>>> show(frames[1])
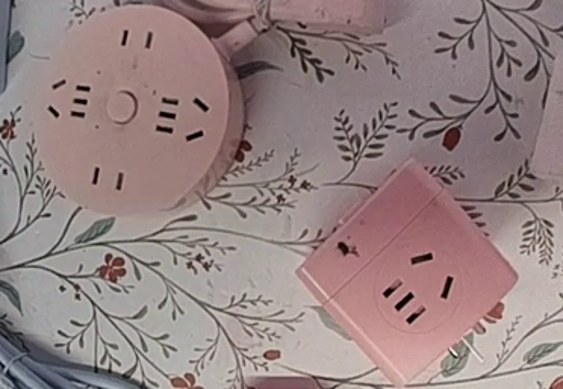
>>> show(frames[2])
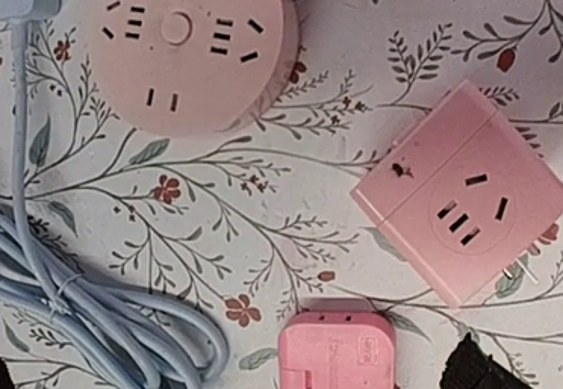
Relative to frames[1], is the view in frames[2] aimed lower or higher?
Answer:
lower
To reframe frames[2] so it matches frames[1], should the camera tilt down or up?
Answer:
up
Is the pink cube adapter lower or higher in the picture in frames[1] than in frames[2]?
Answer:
lower
